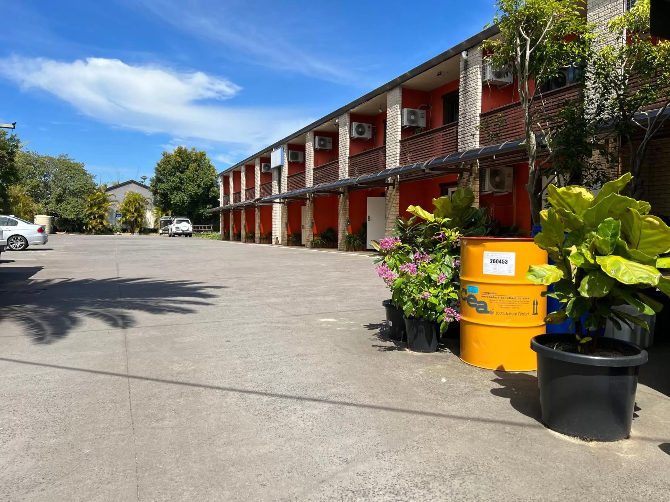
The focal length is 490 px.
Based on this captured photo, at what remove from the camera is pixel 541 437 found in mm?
3326

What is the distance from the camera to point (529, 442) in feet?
10.7

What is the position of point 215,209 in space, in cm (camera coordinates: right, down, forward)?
(-1096, -379, 4453)

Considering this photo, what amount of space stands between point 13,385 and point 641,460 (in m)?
4.94

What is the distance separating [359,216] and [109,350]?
19.2 m

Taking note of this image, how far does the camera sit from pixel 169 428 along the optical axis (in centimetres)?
346

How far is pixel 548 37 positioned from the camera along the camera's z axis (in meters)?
6.14

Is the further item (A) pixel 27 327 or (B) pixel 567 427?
(A) pixel 27 327

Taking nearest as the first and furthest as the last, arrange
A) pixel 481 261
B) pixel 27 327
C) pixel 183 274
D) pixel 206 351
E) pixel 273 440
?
pixel 273 440 < pixel 481 261 < pixel 206 351 < pixel 27 327 < pixel 183 274

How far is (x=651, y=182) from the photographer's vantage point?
10.6 meters

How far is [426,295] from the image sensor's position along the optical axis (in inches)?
199

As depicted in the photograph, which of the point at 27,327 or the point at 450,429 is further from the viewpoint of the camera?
the point at 27,327

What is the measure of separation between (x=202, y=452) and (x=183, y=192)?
5757cm

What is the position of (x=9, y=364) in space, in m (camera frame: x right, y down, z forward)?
(-3.30, 1.15, 4.94)

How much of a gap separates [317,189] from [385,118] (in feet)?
15.4

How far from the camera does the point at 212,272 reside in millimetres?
13586

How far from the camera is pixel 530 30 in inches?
244

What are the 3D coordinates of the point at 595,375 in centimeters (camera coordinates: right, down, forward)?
(171, 82, 320)

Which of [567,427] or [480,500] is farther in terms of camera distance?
[567,427]

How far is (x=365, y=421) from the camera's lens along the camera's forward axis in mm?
3582

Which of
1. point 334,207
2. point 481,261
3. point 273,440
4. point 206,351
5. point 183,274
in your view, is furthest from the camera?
point 334,207

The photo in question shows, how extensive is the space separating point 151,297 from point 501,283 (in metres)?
6.83

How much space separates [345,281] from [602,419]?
28.2 ft
